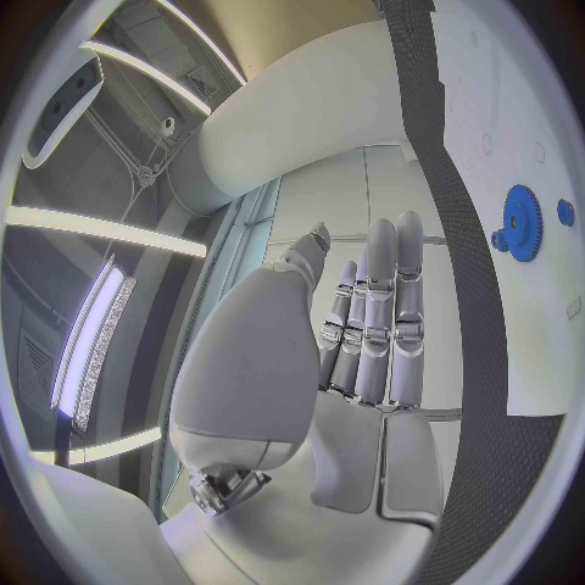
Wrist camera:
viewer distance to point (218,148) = 44.6 in
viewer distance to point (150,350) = 41.7 in
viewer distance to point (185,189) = 57.2 in
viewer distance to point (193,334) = 51.4 in
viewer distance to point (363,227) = 41.5 in
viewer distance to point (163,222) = 56.0 in
